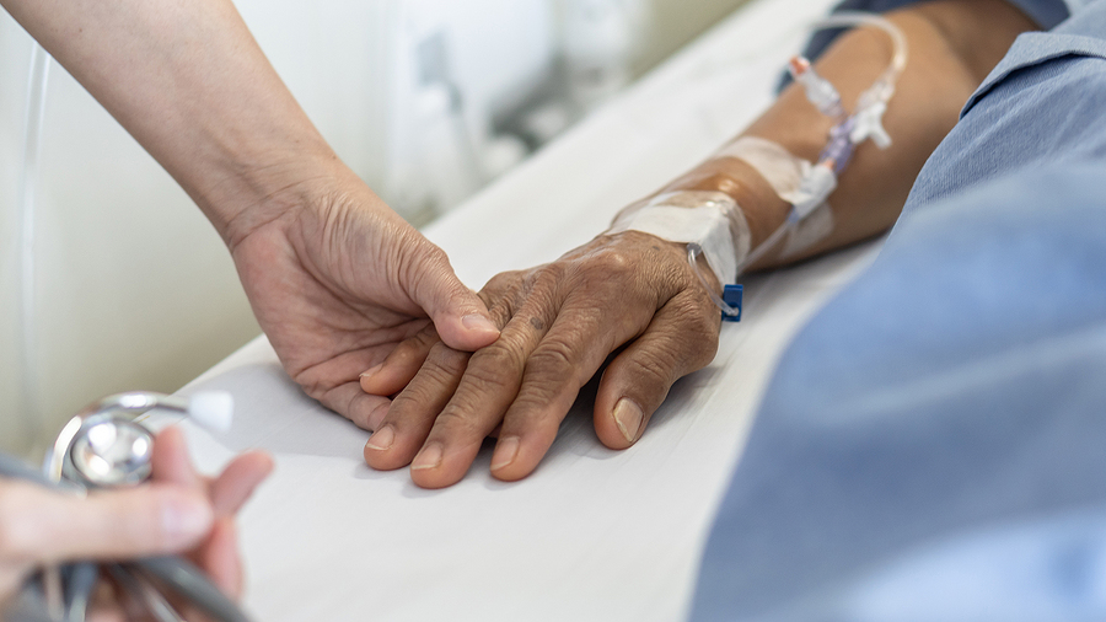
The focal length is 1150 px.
camera depth of the stethoscope chest piece seen at (111, 451): 481 mm
the spot at pixel (825, 443) depth estimate: 449 mm
camera range to the spot at pixel (793, 438): 451 mm
camera-to-spot at pixel (71, 511) distance: 437 mm
distance between the stethoscope chest piece seen at (111, 451) and the spot at pixel (793, 438): 281 mm
measured distance the spot at pixel (825, 443) to the spot at pixel (71, 511): 291 mm
distance camera to the spot at pixel (273, 502): 639 mm
